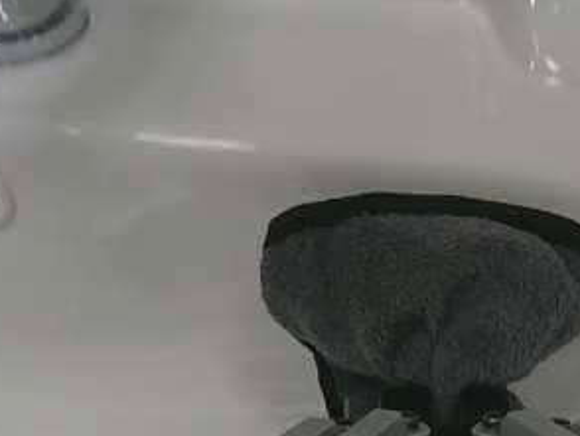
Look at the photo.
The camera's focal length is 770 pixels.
What's the distance between the spot at [338, 75] and the spot at [194, 156] in millimeters? No need to be exact. 60 millimeters.
What's the z-distance of the spot at [486, 101] from the camera in millimeters? No need to be exact. 268 millimeters.
In this photo, does the spot at [34, 101] lie less than 200 millimeters from the point the shot was taken from? Nope.
What's the depth of the spot at [194, 156] in this frame in millimeters? No need to be exact. 266 millimeters.
So how far away from us is the spot at [338, 75] in this picture in millimeters? No need to be exact. 281 millimeters.
